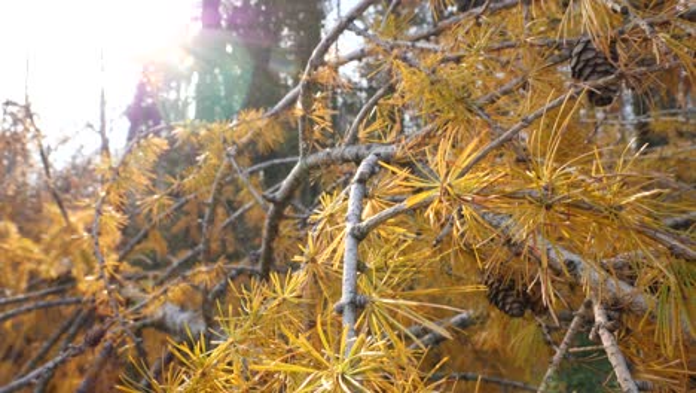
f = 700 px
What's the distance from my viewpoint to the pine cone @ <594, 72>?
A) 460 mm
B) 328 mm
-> B) 328 mm
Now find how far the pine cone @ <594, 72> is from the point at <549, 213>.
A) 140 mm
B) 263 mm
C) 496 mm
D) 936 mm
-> A) 140 mm
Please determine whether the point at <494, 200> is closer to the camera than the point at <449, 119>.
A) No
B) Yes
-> B) Yes
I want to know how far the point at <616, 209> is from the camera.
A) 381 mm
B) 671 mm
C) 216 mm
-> C) 216 mm
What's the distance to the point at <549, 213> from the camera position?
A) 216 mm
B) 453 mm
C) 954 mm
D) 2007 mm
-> A) 216 mm
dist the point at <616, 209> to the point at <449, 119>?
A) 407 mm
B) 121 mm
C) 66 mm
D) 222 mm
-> B) 121 mm
